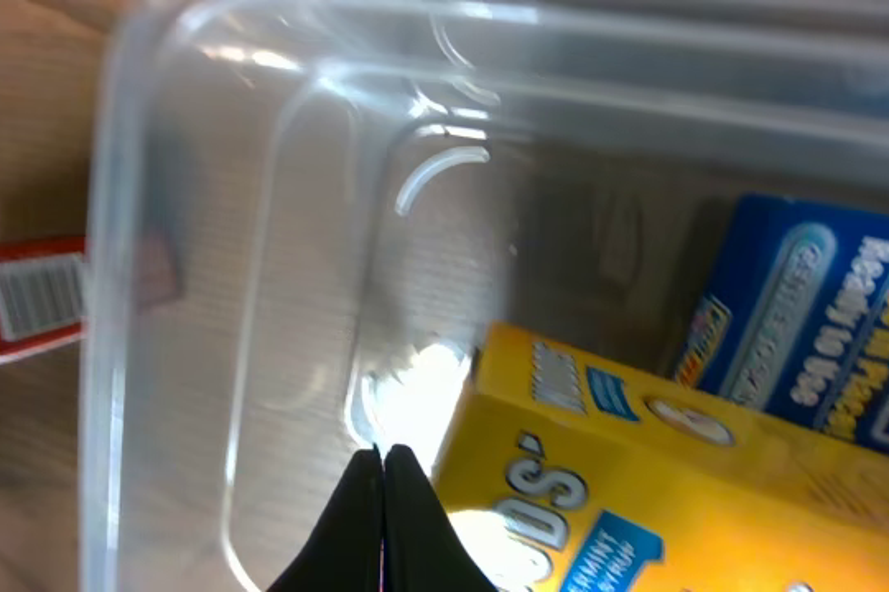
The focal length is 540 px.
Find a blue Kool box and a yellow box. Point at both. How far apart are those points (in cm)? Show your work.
Blue Kool box: pixel (799, 347), depth ≈ 10.9 cm
Yellow box: pixel (623, 484), depth ≈ 8.7 cm
Offset across the image ≈ 5.1 cm
Depth offset = 10.9 - 8.7 = 2.2 cm
Straight-line distance = sqrt(offset across the image^2 + depth offset^2) = sqrt(5.1^2 + 2.2^2) = 5.6 cm
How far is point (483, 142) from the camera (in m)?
0.151
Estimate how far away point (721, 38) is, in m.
0.131
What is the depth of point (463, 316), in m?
0.164
